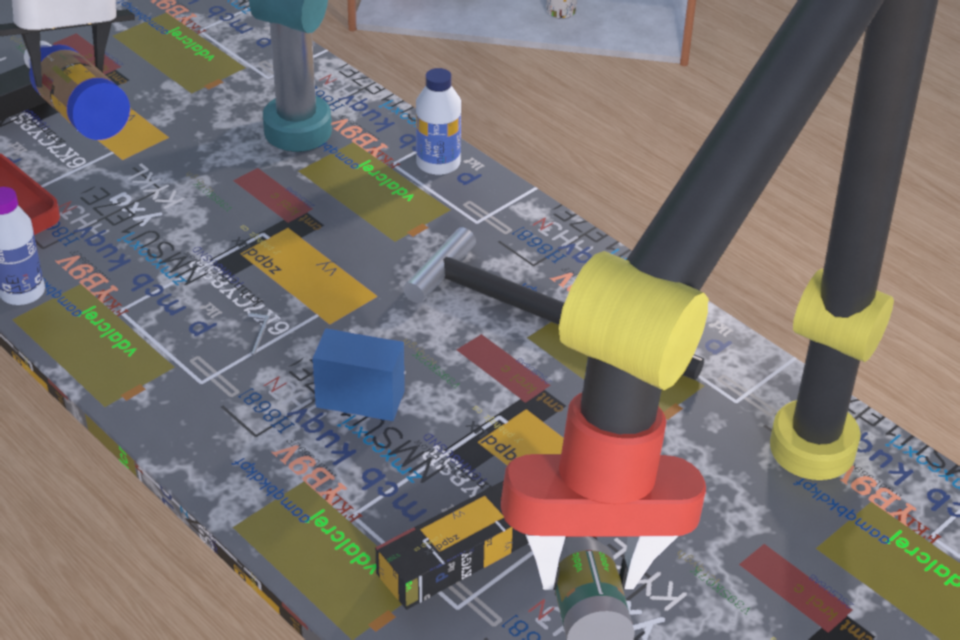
Taking depth into account, what's the distance between the block at <359, 374> and the bottle at <438, 124>? 0.4 m
Taking depth into account, what's the distance between the surface at <816, 71> and the surface at <328, 318>? 0.8 m
Taking depth into account, what's the distance between the surface at <627, 413> and the surface at <793, 414>? 0.6 m
Taking depth into account, what's the distance between the surface at <882, 250> and the surface at <780, 558>? 0.3 m
Does the bottle at <438, 124> appear deeper in the image than the block at <359, 374>? Return a boolean. true
Range to the surface at <627, 413>? 1.0 m
So how far away from us is the surface at <882, 250> in this picture? 1.4 m
Tell me the distance between the camera and the surface at <793, 414>. 1.6 m
